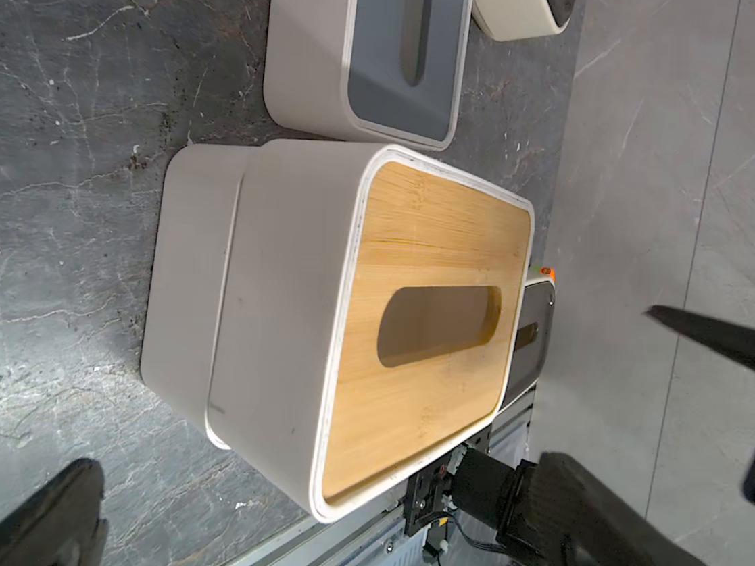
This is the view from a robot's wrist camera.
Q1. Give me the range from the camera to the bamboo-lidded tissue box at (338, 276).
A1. ~14.2 cm

